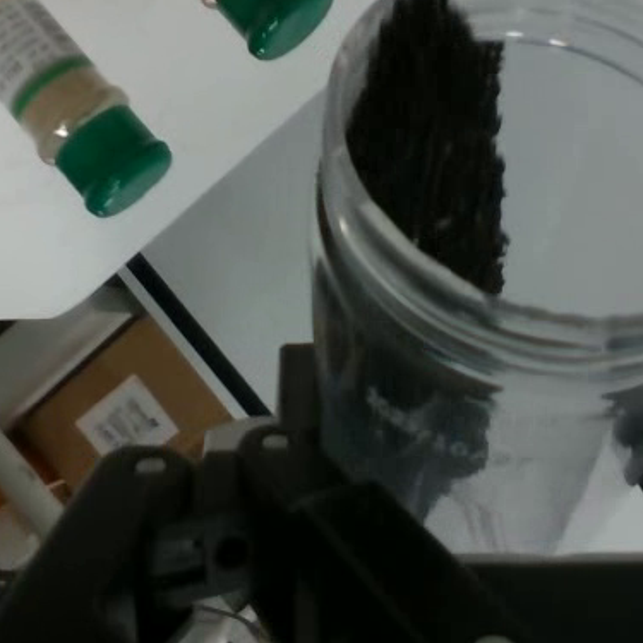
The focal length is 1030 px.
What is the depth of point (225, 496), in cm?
13.9
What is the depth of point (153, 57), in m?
0.540
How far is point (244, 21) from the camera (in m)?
0.344
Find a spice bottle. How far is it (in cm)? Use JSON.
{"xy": [79, 120], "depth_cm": 35.4}
